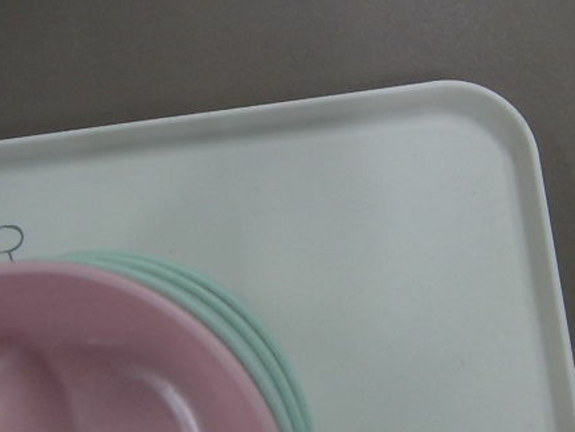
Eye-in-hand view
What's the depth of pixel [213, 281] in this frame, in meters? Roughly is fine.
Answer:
Approximately 0.26 meters.
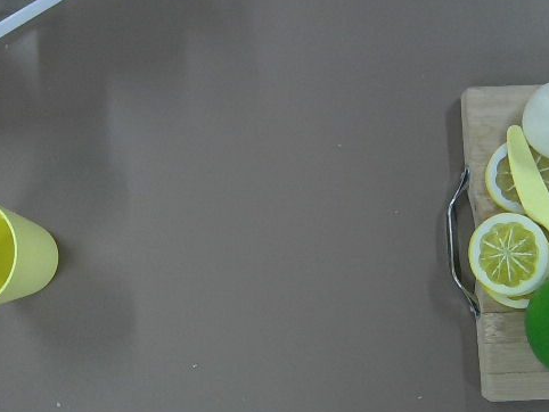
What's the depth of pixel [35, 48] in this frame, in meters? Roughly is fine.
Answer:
Approximately 0.45 meters.
